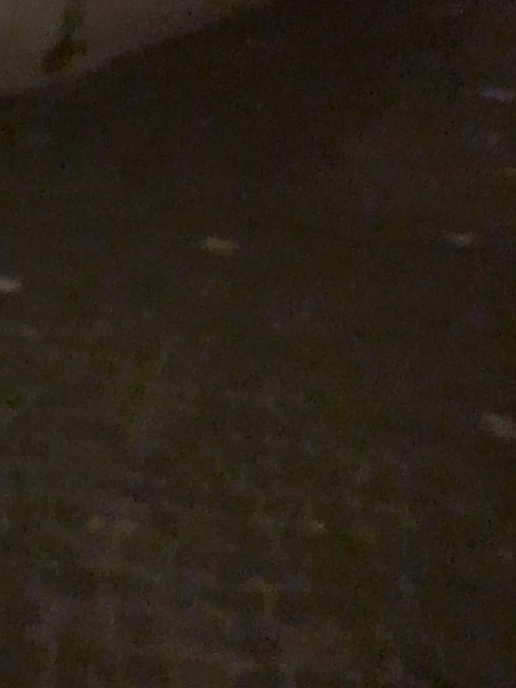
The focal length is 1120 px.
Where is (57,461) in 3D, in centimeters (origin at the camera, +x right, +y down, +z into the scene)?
(-45, 26, 248)

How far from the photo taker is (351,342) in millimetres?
3233

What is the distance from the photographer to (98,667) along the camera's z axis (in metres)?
1.93

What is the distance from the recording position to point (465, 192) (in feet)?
15.3

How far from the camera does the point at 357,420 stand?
284 cm

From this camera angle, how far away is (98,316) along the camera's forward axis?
10.3 feet

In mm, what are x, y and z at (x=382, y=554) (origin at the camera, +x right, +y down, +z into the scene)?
(258, 436, 2342)

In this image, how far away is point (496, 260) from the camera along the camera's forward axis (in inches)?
158

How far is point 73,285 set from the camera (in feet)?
10.9

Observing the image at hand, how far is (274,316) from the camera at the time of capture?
3317 millimetres

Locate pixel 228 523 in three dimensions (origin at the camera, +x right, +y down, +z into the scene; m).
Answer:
(-0.06, 0.38, 2.37)

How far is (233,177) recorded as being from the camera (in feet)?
14.5
